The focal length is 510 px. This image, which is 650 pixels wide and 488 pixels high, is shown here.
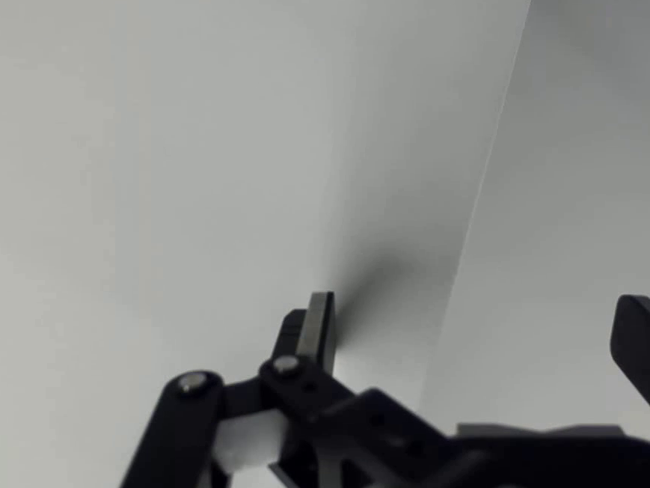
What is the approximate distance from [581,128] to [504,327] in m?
0.372

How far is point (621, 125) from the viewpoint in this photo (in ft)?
2.597

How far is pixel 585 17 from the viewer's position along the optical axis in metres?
0.840

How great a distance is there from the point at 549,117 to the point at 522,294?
286 millimetres

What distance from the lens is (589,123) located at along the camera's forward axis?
2.457 ft

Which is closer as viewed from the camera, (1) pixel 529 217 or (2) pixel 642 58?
(1) pixel 529 217

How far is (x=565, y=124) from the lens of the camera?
2.359ft

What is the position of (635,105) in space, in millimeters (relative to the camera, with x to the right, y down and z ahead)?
(530, -236, 832)

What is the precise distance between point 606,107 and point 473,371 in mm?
533

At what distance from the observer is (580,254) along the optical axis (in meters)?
0.647

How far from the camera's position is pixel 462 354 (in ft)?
1.694

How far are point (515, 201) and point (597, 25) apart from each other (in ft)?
1.519

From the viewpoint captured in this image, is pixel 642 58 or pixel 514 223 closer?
pixel 514 223

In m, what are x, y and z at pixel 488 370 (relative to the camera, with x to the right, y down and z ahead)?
(0.173, 0.134, 0.524)

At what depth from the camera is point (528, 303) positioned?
578 mm

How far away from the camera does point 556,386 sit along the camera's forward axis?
559mm

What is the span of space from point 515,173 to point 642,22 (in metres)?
0.587

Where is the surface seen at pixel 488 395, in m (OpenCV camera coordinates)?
(0.169, 0.156, 0.514)

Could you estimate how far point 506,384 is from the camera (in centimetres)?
52.8

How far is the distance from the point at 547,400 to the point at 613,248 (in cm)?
26.7
